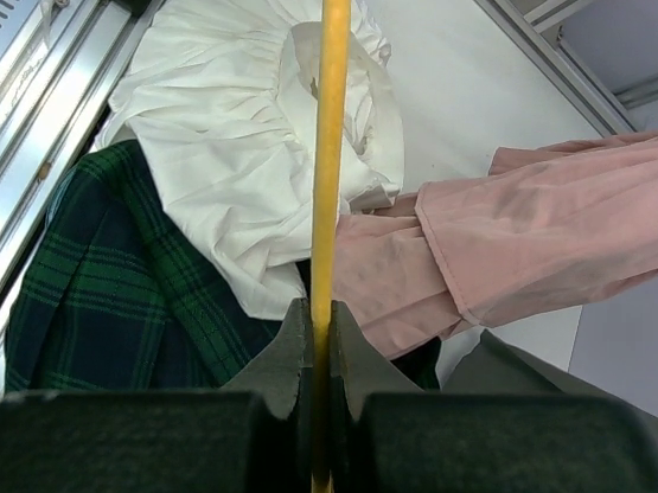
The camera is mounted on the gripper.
further back: the spot at column 133, row 270 or the spot at column 632, row 66: the spot at column 632, row 66
deeper object, the spot at column 237, row 113 vs the spot at column 519, row 333: the spot at column 519, row 333
spatial distance the spot at column 519, row 333 to the spot at column 202, row 358: 21.1 inches
the spot at column 202, row 358/the spot at column 129, row 482 closer to camera: the spot at column 129, row 482
lens-to-spot at column 1, row 471 distance: 1.2 inches
distance the spot at column 632, row 66 to the spot at column 1, row 471: 39.0 inches
spatial distance the spot at column 129, row 482 to the spot at column 133, row 270: 10.8 inches
